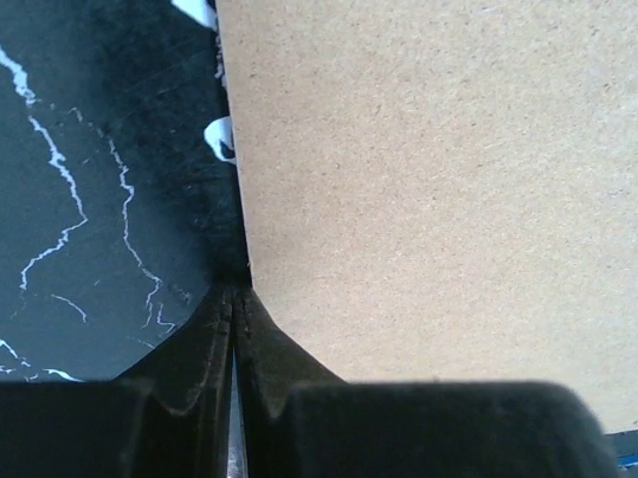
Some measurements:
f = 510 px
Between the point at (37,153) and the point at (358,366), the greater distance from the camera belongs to the point at (358,366).
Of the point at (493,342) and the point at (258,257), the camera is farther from the point at (493,342).
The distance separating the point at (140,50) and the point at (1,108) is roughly 29 mm.
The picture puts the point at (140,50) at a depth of 88 mm.
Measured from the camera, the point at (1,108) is 89 mm away.
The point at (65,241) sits 118 mm from the camera.
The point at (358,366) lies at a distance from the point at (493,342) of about 51 mm.
